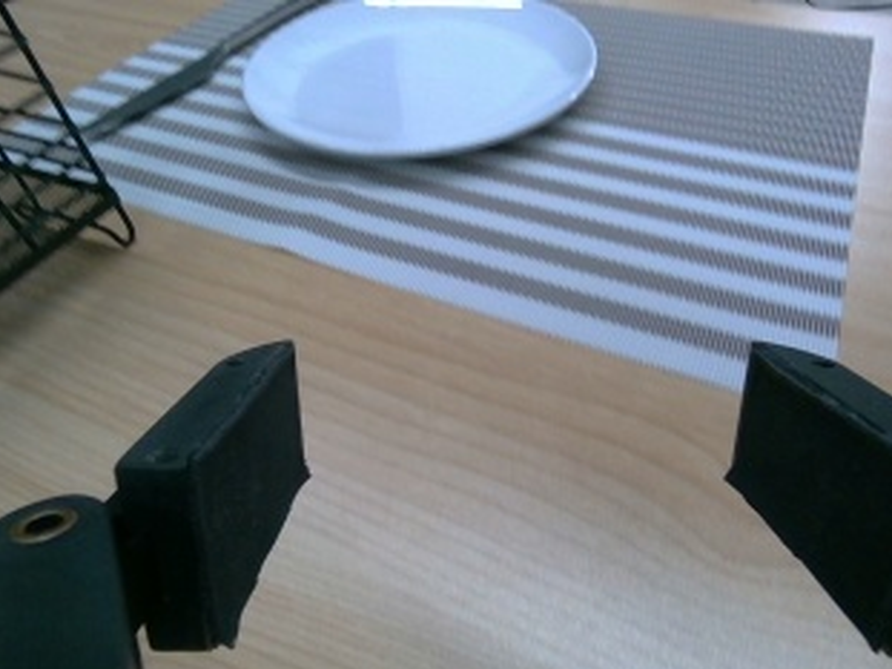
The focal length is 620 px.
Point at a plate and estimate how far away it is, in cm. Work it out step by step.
Position in the image: (385, 78)
Edges: (245, 78), (592, 78)
Apparent size = 592 - 245 = 347 px
Actual size ≈ 19.3 cm
Distance = focal length × actual size / apparent size = 620 × 19.3 / 347 = 34.5 cm
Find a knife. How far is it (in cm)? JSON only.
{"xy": [196, 70], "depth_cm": 39.1}
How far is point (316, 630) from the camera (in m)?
0.172
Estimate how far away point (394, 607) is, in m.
0.175
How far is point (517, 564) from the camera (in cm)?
18.1
